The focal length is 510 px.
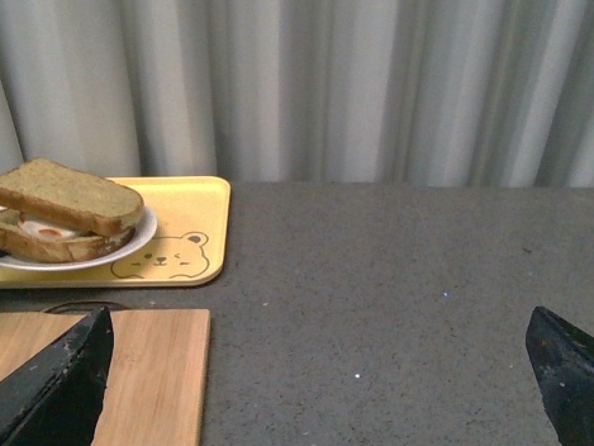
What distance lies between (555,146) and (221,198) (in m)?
0.491

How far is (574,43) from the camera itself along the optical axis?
25.42 inches

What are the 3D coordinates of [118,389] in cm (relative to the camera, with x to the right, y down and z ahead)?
(-14.1, 13.1, 39.2)

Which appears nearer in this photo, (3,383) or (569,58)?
(3,383)

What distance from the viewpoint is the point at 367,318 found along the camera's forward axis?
0.493 meters

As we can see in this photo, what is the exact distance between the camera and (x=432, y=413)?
1.326 ft

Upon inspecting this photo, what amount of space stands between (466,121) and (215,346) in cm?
46.6

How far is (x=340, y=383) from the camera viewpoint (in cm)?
42.4

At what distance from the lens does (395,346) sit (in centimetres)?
46.2

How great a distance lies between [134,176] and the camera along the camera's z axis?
0.742 m

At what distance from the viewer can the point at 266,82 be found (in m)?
0.673

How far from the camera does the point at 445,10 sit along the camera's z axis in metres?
0.648

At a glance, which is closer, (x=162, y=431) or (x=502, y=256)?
(x=162, y=431)

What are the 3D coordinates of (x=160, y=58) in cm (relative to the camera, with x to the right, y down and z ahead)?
(-17.8, -21.3, 63.8)

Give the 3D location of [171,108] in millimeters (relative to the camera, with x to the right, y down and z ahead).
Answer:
(-172, -157, 676)

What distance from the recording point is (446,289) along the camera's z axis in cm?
53.3

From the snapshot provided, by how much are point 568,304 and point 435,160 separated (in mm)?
293

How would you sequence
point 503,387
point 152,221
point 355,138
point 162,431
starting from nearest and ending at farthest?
point 162,431
point 503,387
point 152,221
point 355,138

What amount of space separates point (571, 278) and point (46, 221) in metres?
0.553

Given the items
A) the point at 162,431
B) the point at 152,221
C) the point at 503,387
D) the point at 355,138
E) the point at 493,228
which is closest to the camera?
the point at 162,431

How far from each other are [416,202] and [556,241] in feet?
0.571

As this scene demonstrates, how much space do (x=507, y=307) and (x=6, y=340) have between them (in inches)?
18.59

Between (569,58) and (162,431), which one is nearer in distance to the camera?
(162,431)
